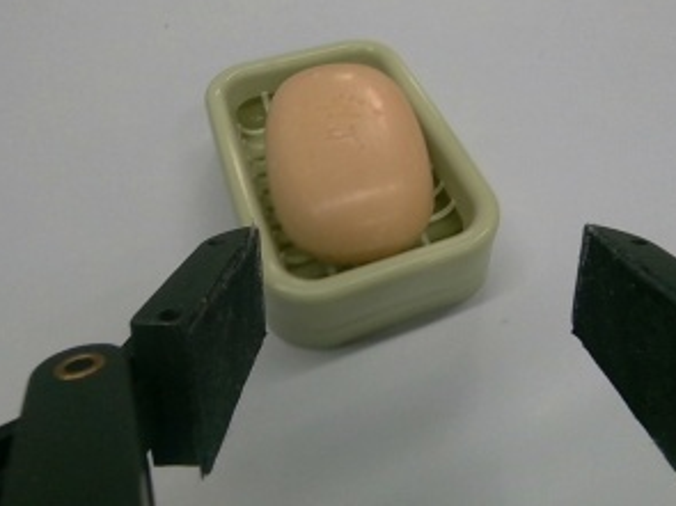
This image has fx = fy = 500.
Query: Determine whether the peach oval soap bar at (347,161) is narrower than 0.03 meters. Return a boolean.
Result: False
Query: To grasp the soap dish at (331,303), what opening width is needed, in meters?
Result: 0.083 meters.
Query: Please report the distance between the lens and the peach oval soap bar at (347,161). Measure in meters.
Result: 0.164 meters.
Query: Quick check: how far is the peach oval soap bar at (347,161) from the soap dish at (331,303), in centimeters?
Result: 4.7 centimeters.
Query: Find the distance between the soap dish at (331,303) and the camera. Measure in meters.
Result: 0.151 meters.
